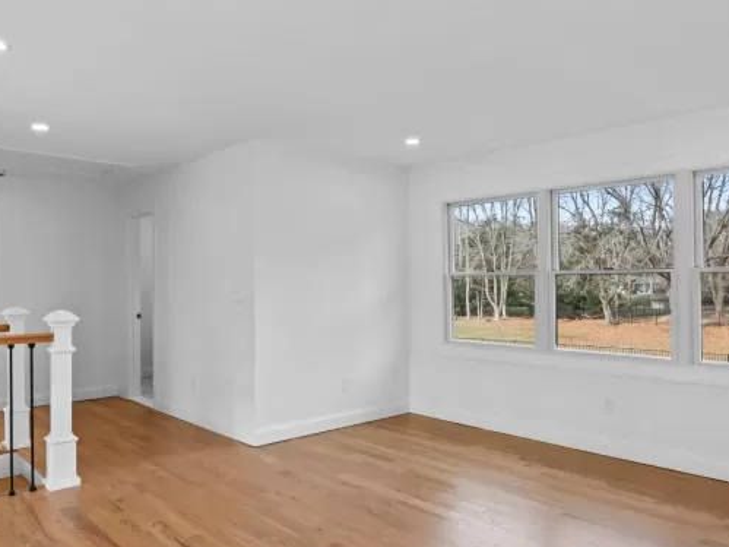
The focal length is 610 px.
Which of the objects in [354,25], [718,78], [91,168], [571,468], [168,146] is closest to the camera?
[354,25]

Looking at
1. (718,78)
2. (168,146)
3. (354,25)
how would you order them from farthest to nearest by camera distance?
(168,146)
(718,78)
(354,25)

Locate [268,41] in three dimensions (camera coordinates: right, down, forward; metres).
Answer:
(-0.45, -1.09, 2.87)

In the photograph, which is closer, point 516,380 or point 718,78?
point 718,78

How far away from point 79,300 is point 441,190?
4.17 meters

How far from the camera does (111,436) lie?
5094mm

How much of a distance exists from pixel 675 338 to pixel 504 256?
5.33 ft

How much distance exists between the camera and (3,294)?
249 inches

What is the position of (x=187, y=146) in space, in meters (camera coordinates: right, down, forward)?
(-1.47, -1.05, 5.04)

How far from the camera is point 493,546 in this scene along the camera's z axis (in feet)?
9.72

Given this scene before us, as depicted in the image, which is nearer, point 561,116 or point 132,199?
point 561,116

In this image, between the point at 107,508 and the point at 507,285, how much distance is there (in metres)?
3.60

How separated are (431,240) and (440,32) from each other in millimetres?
3196

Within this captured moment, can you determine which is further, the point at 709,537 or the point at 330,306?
the point at 330,306

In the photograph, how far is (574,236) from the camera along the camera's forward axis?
498 cm

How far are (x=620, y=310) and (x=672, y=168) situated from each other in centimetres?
111

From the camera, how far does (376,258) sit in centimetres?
575

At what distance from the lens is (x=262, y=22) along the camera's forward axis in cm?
266

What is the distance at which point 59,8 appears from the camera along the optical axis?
2.48 m

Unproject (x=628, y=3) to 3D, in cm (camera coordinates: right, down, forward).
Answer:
(110, -112, 254)

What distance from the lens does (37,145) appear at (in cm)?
494

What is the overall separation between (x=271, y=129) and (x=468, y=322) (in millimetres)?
2568

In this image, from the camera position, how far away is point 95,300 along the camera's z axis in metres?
6.84
